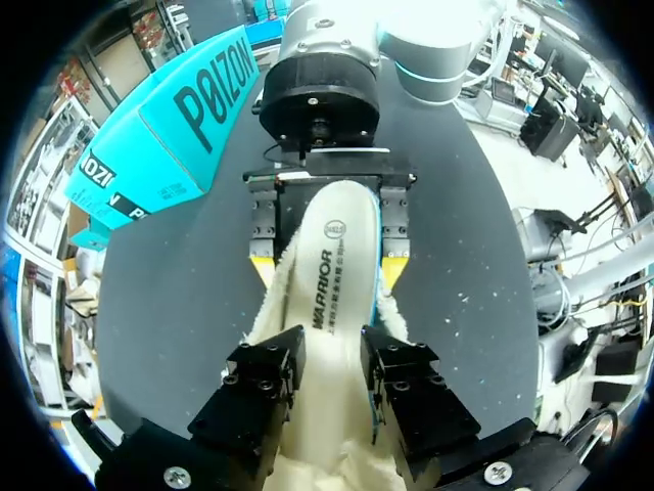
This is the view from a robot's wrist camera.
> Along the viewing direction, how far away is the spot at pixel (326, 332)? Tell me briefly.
12.5 centimetres or so.
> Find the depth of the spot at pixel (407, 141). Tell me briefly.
Approximately 24.6 centimetres.
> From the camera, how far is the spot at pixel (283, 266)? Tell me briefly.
Somewhere near 14.9 centimetres.
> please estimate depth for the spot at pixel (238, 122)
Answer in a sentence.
It's about 29.6 centimetres away.
